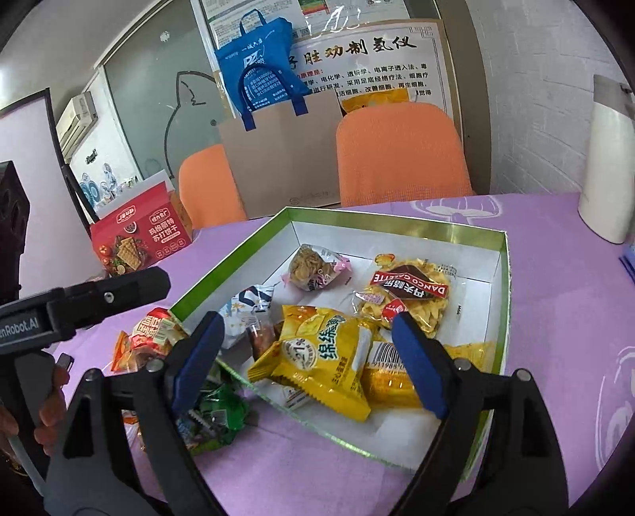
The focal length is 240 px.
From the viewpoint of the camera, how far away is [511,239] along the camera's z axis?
243 mm

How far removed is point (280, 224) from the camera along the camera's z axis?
32.8 cm

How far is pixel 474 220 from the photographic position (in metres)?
0.30

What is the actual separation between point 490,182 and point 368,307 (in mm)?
1015

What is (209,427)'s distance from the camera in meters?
0.15

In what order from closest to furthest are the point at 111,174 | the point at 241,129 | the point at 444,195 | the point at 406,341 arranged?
the point at 406,341
the point at 444,195
the point at 241,129
the point at 111,174

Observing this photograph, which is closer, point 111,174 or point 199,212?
point 199,212

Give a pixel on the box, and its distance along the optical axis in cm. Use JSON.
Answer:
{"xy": [501, 301], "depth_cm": 14.1}

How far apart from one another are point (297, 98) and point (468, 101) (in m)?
0.66

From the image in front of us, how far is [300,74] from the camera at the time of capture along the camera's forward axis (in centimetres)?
78.1

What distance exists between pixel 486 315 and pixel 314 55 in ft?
3.19

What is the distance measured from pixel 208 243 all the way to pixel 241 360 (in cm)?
31.2

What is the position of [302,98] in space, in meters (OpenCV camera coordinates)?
(-0.012, -0.461, 0.642)

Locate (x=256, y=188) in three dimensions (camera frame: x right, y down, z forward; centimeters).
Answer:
(-17.7, -21.5, 82.8)

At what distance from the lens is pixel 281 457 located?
138mm

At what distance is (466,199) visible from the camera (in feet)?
1.13

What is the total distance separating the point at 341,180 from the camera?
2.103 ft

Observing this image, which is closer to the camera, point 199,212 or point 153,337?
point 153,337

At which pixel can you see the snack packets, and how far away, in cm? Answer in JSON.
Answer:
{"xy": [317, 357], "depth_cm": 13.9}
